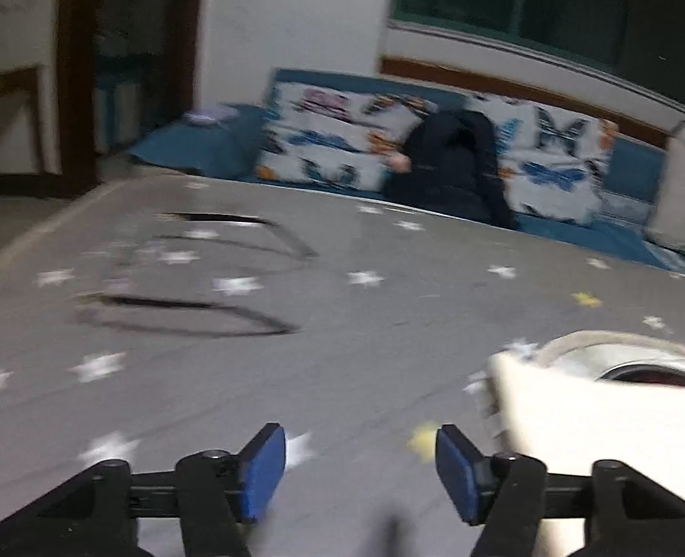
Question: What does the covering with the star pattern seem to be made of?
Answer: Fabric or soft plastic

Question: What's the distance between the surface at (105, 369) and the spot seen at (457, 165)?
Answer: Close to 124.1 cm.

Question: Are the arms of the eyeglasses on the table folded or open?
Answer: The arms of the eyeglasses are open.

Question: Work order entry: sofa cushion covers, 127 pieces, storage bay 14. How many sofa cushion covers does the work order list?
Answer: The work order lists 127 pieces.

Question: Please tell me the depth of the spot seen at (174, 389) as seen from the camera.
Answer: 23.5 cm from the camera.

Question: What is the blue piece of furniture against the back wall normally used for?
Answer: Sitting or lounging

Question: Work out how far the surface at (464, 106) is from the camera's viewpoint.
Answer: Somewhere near 160.6 cm.

